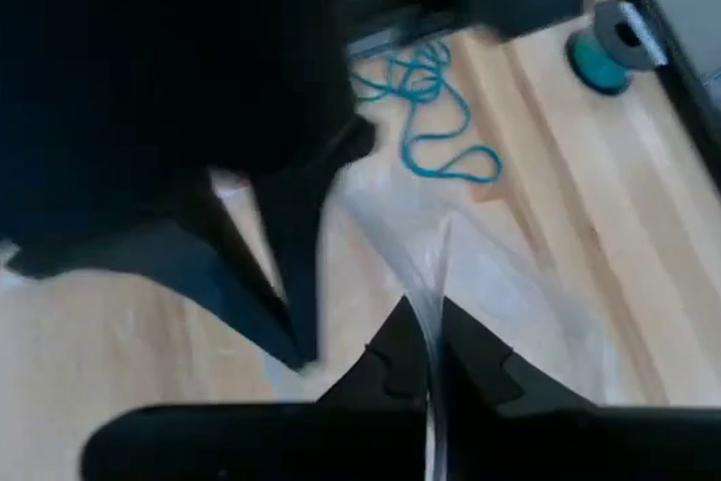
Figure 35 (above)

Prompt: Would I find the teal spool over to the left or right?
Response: Right

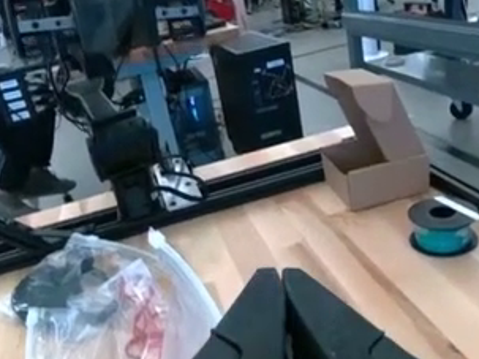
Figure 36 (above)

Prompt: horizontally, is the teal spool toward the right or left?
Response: Right

